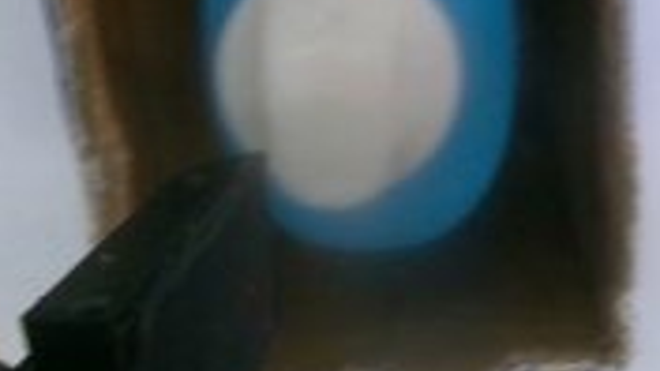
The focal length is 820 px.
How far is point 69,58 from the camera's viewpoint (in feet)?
0.524

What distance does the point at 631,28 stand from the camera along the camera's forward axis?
0.318 m

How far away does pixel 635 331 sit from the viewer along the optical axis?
0.339 meters

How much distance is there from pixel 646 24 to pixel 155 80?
21.6 cm

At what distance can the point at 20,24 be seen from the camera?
343 millimetres

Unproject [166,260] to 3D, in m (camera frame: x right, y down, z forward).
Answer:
(-0.015, 0.007, 0.080)

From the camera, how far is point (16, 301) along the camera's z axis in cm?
37.9

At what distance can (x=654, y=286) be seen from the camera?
1.096ft

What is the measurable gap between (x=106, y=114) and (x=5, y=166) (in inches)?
8.60

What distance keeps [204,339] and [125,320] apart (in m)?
0.014

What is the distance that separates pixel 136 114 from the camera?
17.3cm

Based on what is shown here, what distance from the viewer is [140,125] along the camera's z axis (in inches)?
6.91

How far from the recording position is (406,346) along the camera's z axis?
176 millimetres

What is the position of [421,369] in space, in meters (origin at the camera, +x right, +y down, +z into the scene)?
(0.019, 0.038, 0.168)

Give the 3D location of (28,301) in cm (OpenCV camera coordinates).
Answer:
(-12.5, 4.9, 37.7)
